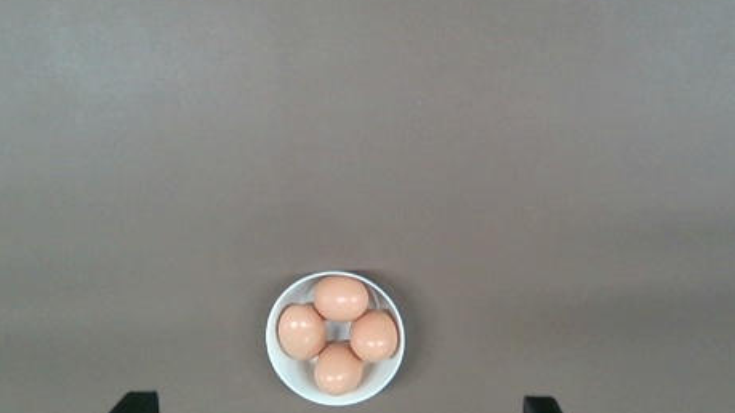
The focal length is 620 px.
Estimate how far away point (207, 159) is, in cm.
56.5
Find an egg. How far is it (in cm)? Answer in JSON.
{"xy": [303, 328], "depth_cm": 53.1}
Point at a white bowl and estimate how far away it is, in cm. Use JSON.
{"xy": [295, 373], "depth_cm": 54.4}
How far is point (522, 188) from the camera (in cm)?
55.7
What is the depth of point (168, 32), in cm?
55.3
